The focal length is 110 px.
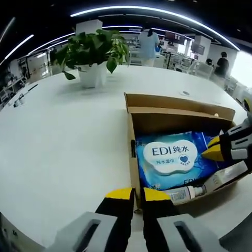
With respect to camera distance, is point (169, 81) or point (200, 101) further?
point (169, 81)

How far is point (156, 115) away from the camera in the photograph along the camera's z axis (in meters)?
0.200

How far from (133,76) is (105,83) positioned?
0.198 metres

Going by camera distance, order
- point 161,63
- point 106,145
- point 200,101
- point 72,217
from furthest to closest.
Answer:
1. point 161,63
2. point 200,101
3. point 106,145
4. point 72,217

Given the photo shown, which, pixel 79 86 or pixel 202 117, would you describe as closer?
pixel 202 117

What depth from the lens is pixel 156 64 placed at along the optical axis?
2.553 metres

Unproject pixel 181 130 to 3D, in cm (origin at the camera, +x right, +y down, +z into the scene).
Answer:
(12.4, 0.9, 22.4)

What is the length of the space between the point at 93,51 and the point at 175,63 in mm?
4799

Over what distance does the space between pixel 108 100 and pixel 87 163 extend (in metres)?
0.262

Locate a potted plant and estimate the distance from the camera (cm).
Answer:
[92,55], 36.2 cm

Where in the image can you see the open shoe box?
(175, 112)

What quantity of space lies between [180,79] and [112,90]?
1.828ft

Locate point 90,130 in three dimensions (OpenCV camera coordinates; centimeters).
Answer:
(-9.8, 1.2, 29.4)

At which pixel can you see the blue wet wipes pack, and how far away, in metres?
(172,157), 0.185 metres

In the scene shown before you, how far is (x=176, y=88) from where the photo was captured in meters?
0.540

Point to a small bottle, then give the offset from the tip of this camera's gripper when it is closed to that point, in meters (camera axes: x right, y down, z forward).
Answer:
[196, 190], offset (0.113, 0.051, 0.024)

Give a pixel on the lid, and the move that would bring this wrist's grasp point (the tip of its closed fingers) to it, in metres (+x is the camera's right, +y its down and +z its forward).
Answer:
(178,102), offset (0.164, -0.146, 0.225)

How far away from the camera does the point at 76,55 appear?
0.336 metres

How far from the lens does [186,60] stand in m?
3.558

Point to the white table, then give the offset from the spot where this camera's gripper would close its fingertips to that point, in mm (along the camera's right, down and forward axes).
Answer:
(60, 136), offset (-203, -36, 160)

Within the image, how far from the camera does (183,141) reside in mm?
205

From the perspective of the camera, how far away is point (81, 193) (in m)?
0.171

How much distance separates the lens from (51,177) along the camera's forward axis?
0.188 metres
